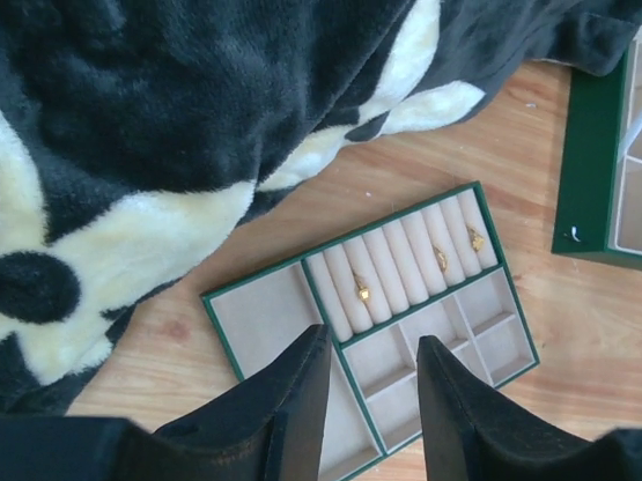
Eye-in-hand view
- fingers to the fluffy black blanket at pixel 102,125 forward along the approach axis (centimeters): 4.6
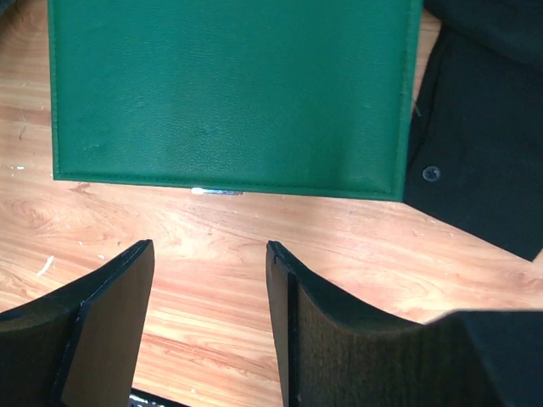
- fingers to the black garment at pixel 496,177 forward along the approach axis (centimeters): 10.0
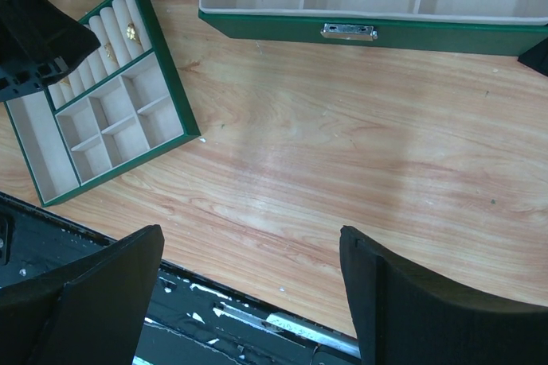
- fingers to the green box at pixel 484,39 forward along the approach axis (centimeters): 13.2
